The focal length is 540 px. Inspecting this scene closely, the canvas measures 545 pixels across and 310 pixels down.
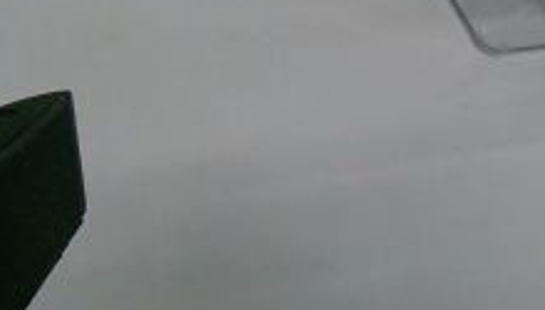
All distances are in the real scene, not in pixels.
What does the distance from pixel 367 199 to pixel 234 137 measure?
0.048m

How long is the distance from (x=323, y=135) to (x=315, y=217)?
31 millimetres

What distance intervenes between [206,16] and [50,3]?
59 millimetres

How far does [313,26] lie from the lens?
0.210 metres

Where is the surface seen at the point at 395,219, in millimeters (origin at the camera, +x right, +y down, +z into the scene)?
(39, 20, 169)

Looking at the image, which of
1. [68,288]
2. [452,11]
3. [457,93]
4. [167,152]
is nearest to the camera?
[68,288]

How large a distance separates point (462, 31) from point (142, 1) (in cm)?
13.0

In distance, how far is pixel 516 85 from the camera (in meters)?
0.202

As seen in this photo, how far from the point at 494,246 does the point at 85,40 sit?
0.516 ft

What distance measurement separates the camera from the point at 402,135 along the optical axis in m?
0.186

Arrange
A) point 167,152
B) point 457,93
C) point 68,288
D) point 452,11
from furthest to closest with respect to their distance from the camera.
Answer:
point 452,11
point 457,93
point 167,152
point 68,288

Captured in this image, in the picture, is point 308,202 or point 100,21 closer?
point 308,202

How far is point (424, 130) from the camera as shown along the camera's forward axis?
7.40 inches

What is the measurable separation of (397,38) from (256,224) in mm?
98

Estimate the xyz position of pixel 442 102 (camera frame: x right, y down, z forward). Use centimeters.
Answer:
(6.3, -1.9, 19.5)

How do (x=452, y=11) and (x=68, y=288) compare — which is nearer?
(x=68, y=288)

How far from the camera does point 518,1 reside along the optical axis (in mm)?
226

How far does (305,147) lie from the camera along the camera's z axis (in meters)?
0.181

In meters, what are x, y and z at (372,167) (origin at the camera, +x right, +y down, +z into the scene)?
(0.034, 0.004, 0.179)

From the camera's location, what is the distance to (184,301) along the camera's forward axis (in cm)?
15.2

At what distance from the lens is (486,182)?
7.05 inches

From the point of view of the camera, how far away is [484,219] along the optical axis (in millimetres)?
172
